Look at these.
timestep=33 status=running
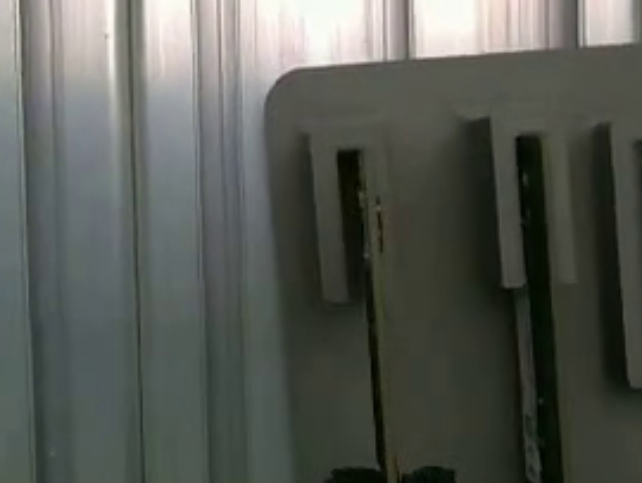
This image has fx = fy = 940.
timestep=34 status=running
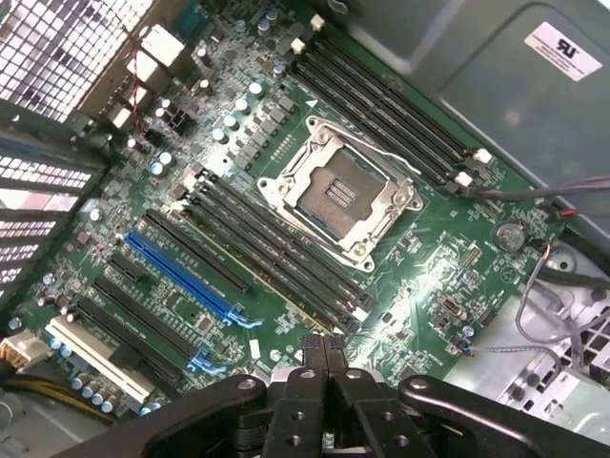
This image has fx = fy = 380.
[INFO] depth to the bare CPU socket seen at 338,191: 267 mm
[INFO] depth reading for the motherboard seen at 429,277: 270 mm
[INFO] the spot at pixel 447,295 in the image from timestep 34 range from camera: 270 mm
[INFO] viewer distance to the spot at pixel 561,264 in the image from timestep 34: 285 mm
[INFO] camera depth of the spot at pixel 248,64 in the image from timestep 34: 266 mm
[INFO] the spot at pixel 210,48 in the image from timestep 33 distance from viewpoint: 214 mm
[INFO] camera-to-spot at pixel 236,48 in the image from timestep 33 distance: 214 mm
